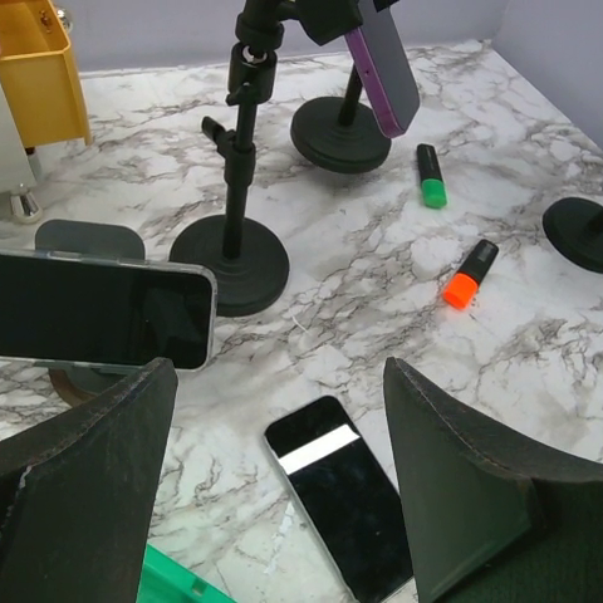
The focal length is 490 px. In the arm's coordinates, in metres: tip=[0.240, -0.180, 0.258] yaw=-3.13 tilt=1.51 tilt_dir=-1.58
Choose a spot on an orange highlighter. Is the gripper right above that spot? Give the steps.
Orange highlighter: pixel (466, 282)
Spot straight below the gripper: (223, 538)
Error right in the picture: about 0.223 m
Error up in the picture: about 0.243 m
Picture right, in the arm's axes = (cos(yaw), sin(yaw)) = (cos(-3.13), sin(-3.13)) = (-1.000, -0.012)
Picture up, in the arm's axes = (-sin(yaw), cos(yaw)) = (0.012, -1.000)
Move = error right * picture right + error up * picture up = 0.223 * (-1.000, -0.012) + 0.243 * (0.012, -1.000) = (-0.220, -0.246) m
Goal = tip + move = (0.240, -0.180) + (-0.220, -0.246) = (0.020, -0.426) m
Length of the move = sqrt((-0.220)^2 + (-0.246)^2) = 0.330 m
Lined up (within 0.02 m)? 0.330 >= 0.02, so no
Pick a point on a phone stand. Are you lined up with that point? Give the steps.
Phone stand: pixel (336, 131)
Spot straight below the gripper: (223, 538)
Error right in the picture: about 0.083 m
Error up in the picture: about 0.403 m
Picture right, in the arm's axes = (cos(yaw), sin(yaw)) = (cos(-3.13), sin(-3.13)) = (-1.000, -0.012)
Picture up, in the arm's axes = (-sin(yaw), cos(yaw)) = (0.012, -1.000)
Move = error right * picture right + error up * picture up = 0.083 * (-1.000, -0.012) + 0.403 * (0.012, -1.000) = (-0.078, -0.404) m
Goal = tip + move = (0.240, -0.180) + (-0.078, -0.404) = (0.162, -0.584) m
Length of the move = sqrt((-0.078)^2 + (-0.404)^2) = 0.411 m
Lined up (within 0.02 m)? 0.411 >= 0.02, so no
